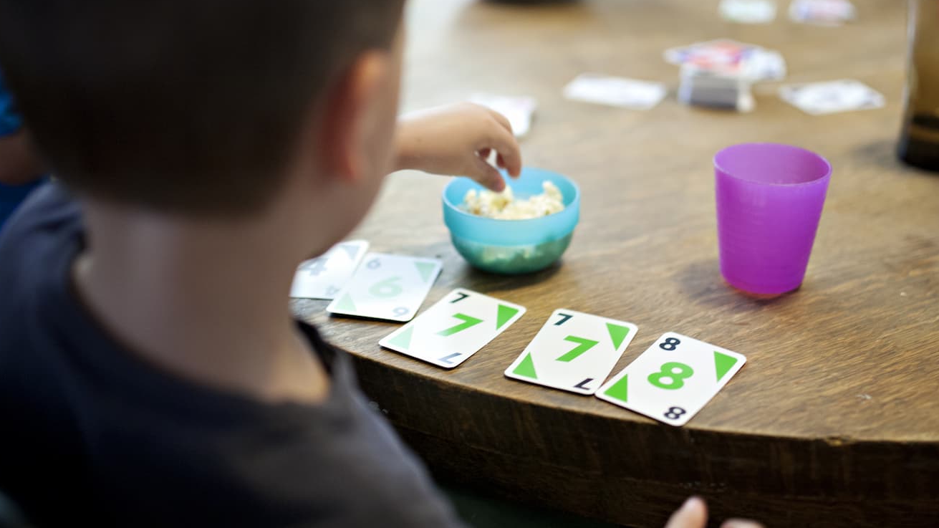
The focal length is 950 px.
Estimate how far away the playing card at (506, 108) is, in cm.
140.7
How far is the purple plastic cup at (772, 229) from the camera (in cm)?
92.9
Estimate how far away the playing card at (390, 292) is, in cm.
95.9
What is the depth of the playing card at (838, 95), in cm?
148.7
